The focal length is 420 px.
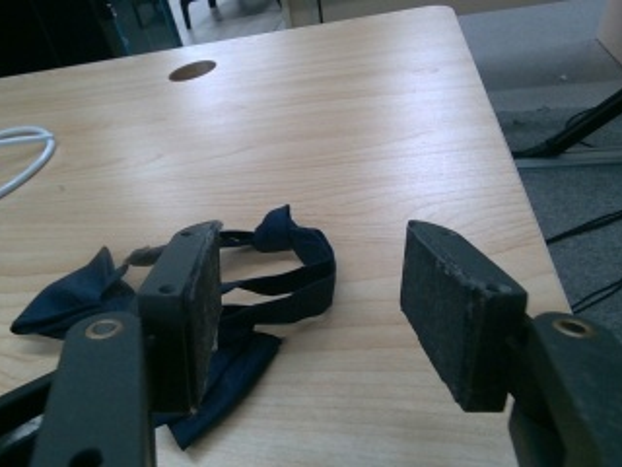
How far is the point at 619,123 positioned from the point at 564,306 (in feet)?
4.912

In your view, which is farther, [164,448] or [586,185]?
[586,185]

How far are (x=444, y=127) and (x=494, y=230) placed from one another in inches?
3.61

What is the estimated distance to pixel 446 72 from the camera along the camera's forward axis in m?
0.309

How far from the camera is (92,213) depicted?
0.817 feet

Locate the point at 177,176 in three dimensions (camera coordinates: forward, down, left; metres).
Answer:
(0.265, -0.037, 0.085)

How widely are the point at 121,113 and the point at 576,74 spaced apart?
5.844 feet

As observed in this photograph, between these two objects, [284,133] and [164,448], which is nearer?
[164,448]

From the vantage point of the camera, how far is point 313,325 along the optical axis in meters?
0.166

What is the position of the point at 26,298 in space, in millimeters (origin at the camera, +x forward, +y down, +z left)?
(202, 33, 144)

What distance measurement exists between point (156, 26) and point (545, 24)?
175.9 centimetres

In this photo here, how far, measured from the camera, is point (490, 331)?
74mm

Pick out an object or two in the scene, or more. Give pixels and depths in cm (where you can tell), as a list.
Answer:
- desk [354,117]: 28.2 cm
- dark bow tie [308,292]

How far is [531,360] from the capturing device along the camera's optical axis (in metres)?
0.069

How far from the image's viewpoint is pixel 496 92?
5.403 feet

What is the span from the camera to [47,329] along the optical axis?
17.6 cm

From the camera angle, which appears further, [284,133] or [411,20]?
[411,20]

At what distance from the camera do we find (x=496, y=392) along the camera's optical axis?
7.8cm
